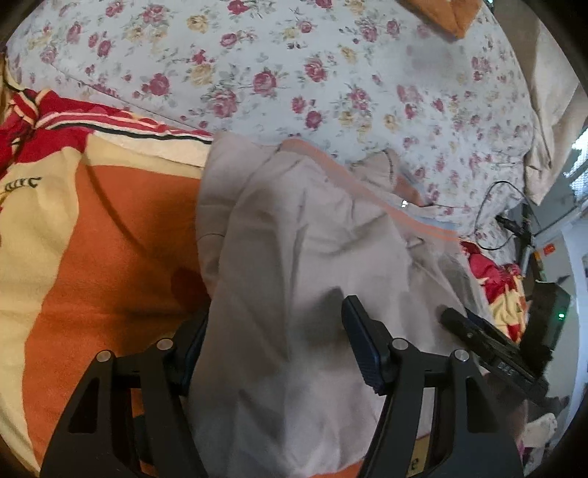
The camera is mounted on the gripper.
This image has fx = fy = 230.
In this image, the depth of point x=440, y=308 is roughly 7 inches.
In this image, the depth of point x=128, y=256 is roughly 5 inches.
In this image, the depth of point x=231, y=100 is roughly 8 inches.
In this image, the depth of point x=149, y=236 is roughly 5 inches.
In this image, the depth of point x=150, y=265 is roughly 5 inches.
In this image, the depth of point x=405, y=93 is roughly 9 inches.
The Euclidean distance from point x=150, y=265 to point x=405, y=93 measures 14 inches.
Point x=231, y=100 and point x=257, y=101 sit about 1 inch from each other.
